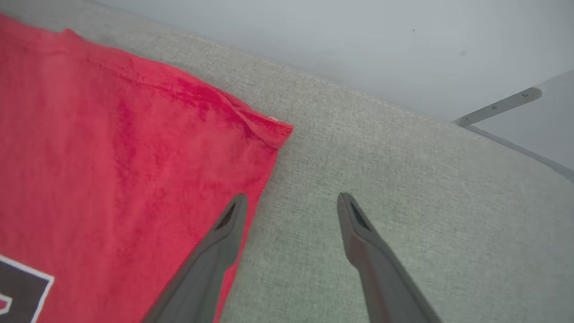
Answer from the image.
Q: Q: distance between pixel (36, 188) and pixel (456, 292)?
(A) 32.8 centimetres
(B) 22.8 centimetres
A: A
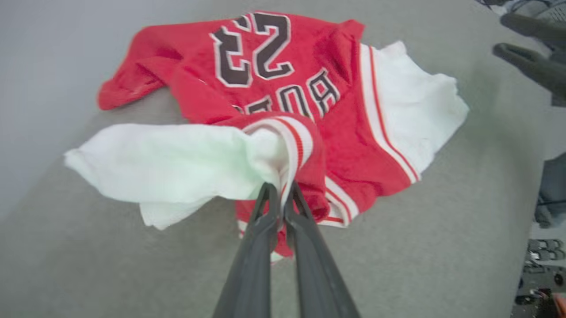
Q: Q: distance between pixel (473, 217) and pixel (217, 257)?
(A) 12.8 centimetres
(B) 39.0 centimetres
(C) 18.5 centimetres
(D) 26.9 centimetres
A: D
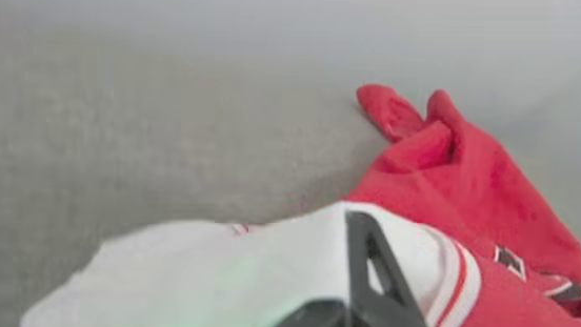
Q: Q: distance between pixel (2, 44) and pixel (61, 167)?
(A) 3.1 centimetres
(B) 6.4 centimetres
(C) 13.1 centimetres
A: B
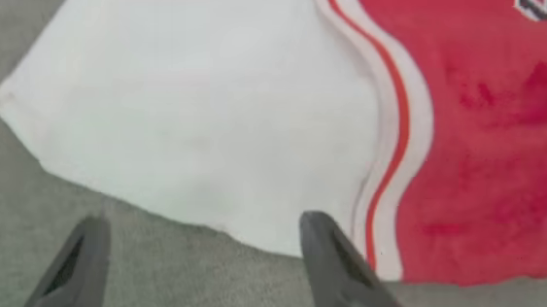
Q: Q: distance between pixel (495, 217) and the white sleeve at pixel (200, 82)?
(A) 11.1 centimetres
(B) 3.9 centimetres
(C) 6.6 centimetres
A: A
